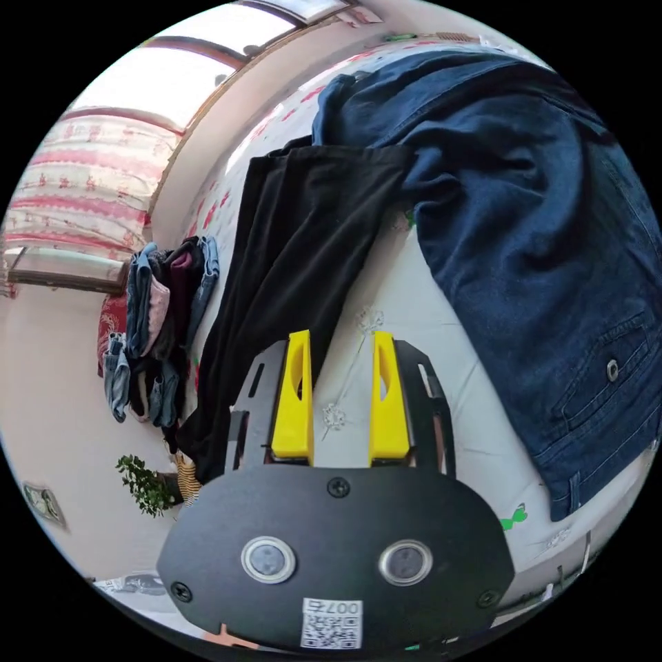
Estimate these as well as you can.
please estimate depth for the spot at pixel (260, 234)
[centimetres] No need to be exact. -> The spot at pixel (260, 234) sits about 29 cm away.
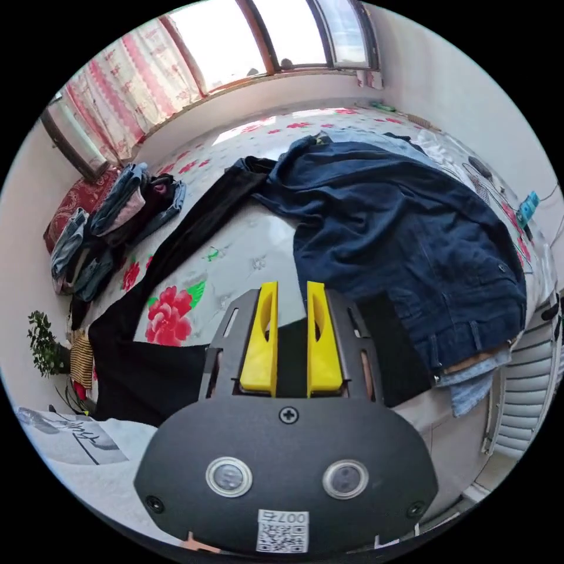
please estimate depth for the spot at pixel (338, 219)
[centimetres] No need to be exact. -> The spot at pixel (338, 219) sits about 35 cm away.
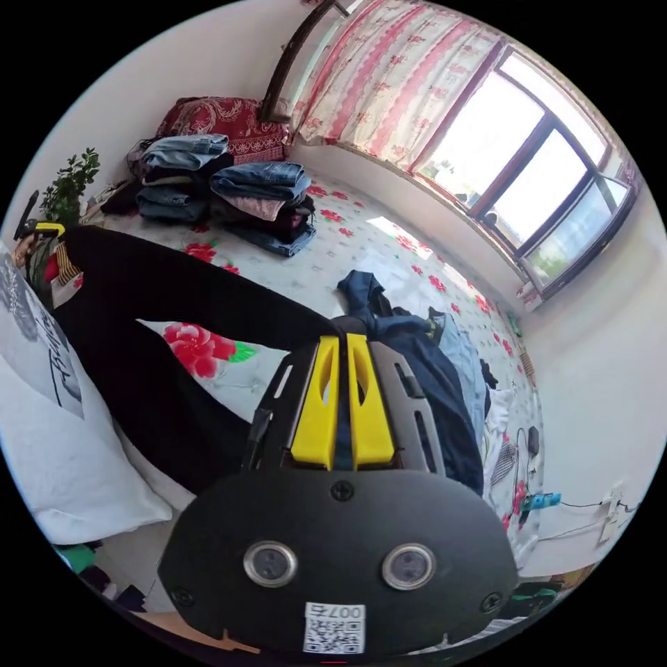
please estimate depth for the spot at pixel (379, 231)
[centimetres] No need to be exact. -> The spot at pixel (379, 231) sits about 108 cm away.
